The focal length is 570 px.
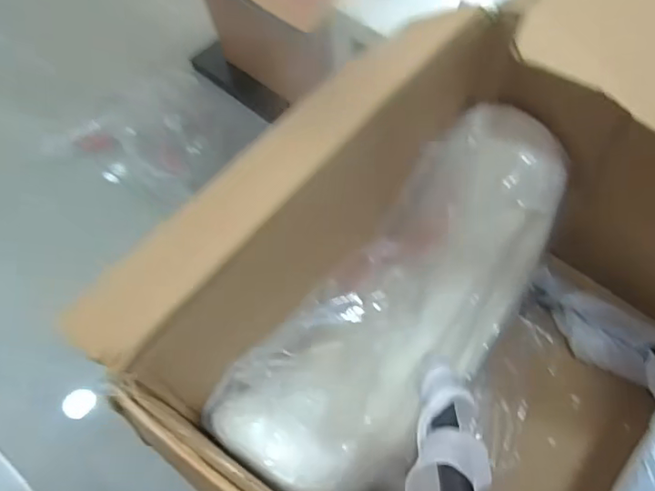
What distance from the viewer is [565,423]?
793 mm

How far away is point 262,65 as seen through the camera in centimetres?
179.7

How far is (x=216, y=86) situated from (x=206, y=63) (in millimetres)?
94

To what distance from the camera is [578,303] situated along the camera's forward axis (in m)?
0.821

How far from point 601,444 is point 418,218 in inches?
15.68

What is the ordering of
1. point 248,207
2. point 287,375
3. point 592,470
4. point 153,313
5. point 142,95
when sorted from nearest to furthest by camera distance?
point 153,313, point 248,207, point 287,375, point 592,470, point 142,95

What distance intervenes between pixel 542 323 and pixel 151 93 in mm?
1590

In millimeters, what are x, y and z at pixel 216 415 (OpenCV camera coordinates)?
(-119, 185, 619)

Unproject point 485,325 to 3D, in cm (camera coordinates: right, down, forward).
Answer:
(21.3, 10.8, 76.2)

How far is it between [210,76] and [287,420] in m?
1.770

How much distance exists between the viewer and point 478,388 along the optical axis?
82.5cm

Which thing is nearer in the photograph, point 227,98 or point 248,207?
point 248,207

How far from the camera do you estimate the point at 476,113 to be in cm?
76.2

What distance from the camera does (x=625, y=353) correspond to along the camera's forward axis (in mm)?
779

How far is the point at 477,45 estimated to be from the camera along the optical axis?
68.6 centimetres

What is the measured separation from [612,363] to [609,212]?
0.219m

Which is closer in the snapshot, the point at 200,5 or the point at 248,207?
the point at 248,207

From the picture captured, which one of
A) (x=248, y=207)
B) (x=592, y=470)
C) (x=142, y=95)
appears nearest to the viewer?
(x=248, y=207)

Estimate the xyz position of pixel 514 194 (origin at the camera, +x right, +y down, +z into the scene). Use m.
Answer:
(0.237, -0.065, 0.720)

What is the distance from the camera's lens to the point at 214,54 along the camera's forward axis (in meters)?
2.122

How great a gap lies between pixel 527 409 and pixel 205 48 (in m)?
1.753

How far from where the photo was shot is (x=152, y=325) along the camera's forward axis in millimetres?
488
